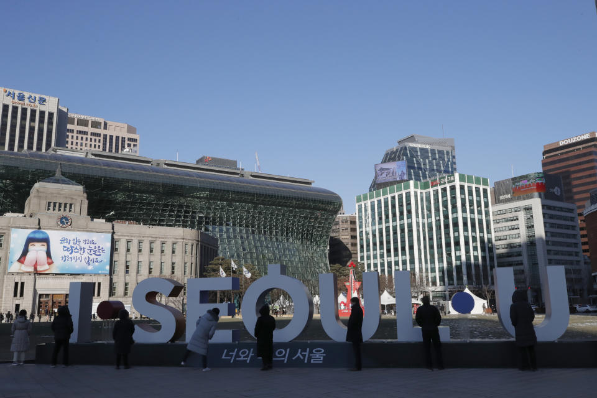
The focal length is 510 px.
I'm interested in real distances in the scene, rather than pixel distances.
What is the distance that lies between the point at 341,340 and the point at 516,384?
207 inches

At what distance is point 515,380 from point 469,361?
2164 mm

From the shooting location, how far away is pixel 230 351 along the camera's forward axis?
15.0 meters

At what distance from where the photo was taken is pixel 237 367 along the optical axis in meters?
14.6

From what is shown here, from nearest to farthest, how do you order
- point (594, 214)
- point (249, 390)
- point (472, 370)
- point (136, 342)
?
point (249, 390), point (472, 370), point (136, 342), point (594, 214)

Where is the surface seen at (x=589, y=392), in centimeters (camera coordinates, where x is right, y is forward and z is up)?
(538, 936, -359)

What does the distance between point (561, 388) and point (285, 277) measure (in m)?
7.68

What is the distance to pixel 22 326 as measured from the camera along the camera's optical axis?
16125 millimetres

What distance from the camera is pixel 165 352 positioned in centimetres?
1534

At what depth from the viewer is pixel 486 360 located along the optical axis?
1306 cm

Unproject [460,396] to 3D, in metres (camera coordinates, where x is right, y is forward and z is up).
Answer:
(3.03, 9.45, -3.69)

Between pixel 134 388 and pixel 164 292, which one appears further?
pixel 164 292

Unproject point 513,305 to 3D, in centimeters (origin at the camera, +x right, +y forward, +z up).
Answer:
(537, 1262, -265)

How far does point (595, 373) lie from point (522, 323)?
1820mm

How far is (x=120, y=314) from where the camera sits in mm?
15117

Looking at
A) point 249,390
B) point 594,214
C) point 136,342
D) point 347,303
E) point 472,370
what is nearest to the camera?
point 249,390

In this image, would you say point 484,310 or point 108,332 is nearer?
point 108,332

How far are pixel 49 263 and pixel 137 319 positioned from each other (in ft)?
60.8

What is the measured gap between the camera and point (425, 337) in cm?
1313

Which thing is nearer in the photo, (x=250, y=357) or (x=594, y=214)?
(x=250, y=357)

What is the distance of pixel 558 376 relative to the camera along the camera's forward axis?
11.4m

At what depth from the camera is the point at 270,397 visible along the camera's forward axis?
9773 millimetres

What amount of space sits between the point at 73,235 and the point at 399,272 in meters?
74.3
